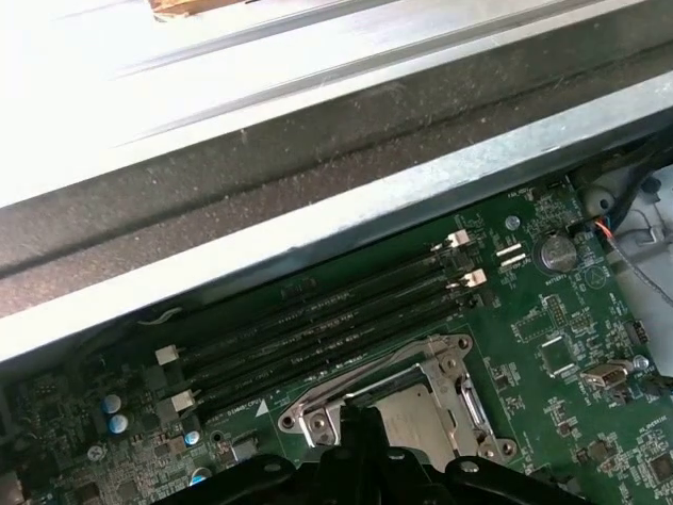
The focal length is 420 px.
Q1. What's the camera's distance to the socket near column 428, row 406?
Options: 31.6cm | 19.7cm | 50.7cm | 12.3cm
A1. 19.7cm

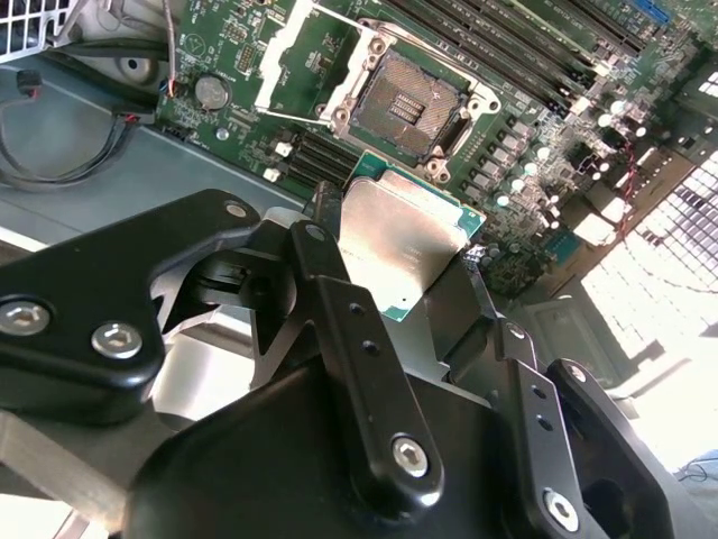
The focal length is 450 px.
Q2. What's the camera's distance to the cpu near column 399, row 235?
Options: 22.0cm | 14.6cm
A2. 14.6cm

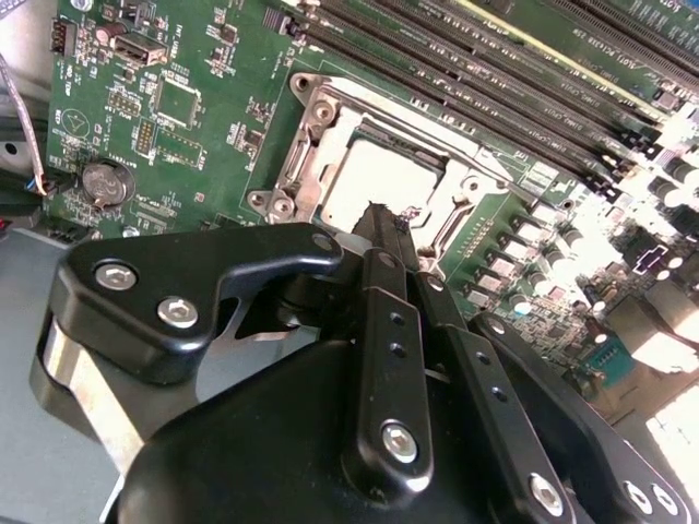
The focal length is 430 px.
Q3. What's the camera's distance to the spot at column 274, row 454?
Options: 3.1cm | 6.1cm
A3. 6.1cm

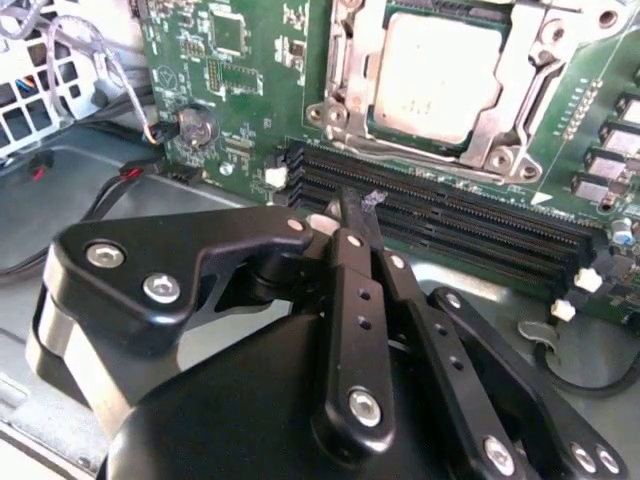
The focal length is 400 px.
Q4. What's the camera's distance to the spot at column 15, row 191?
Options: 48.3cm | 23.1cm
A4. 23.1cm

